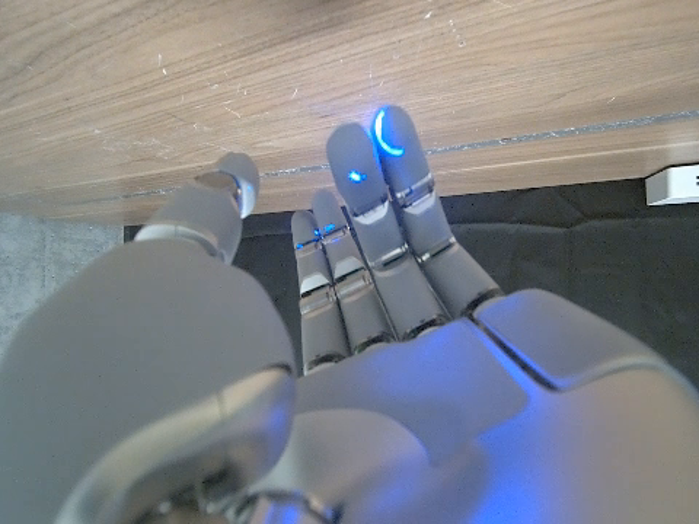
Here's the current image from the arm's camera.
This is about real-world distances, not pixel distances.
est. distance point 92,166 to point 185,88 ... 28.9 cm.
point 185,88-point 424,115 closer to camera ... Point 185,88.
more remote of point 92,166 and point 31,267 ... Point 31,267.
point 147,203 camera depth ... 68.3 cm.
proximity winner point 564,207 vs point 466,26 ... Point 466,26.
